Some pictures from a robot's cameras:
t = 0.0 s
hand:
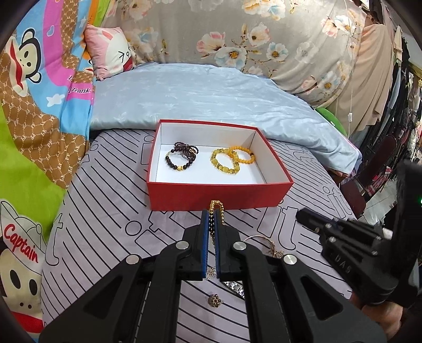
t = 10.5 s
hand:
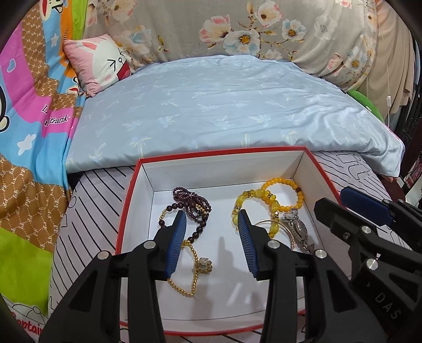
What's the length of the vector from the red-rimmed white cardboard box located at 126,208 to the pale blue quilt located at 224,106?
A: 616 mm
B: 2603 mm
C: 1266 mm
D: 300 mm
D
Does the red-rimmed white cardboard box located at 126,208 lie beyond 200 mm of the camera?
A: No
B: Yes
A
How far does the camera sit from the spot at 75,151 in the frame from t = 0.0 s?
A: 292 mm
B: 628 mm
A
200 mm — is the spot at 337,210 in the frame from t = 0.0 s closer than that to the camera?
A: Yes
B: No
B
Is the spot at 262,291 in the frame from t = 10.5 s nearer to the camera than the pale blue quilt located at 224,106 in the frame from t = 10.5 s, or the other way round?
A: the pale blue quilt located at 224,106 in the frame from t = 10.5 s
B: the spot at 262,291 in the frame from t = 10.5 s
B
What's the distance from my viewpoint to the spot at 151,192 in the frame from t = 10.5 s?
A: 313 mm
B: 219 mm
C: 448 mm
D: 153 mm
B
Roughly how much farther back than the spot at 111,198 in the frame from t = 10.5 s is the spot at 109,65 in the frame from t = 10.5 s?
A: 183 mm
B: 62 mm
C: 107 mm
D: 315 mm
D
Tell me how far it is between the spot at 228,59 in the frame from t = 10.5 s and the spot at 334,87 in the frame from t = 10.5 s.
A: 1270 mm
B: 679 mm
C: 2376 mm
B
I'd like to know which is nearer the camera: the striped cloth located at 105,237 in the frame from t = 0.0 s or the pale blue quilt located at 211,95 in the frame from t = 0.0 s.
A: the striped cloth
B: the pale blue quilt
A
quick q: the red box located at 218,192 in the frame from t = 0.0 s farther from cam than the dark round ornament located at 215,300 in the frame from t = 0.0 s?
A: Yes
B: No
A
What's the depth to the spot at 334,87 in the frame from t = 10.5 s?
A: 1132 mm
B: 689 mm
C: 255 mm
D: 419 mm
B
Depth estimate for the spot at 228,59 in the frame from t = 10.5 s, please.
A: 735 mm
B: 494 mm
A
